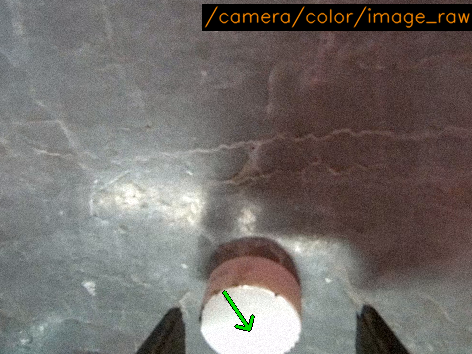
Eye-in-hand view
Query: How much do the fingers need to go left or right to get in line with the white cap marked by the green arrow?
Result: left by 0.4cm
